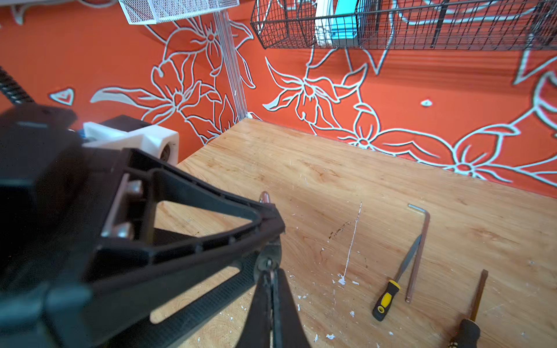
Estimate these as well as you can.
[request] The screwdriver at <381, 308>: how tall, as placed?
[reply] The screwdriver at <381, 308> rises 16 mm from the work surface.
